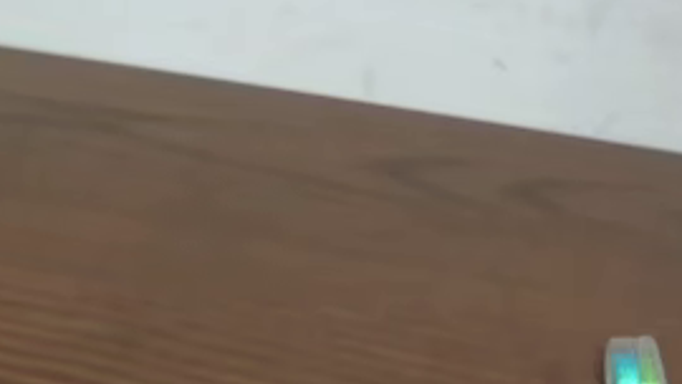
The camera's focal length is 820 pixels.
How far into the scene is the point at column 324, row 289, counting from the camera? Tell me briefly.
Looks like 0.410m.

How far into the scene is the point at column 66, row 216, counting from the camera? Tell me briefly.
Looks like 0.444m.

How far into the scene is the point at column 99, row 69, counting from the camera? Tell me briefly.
Looks like 0.627m.

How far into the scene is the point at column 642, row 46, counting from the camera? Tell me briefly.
Looks like 0.578m.

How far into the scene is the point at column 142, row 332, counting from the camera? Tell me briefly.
Looks like 0.365m.

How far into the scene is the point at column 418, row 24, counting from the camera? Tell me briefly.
Looks like 0.593m.

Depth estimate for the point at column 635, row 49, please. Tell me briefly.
Estimated at 0.579m.

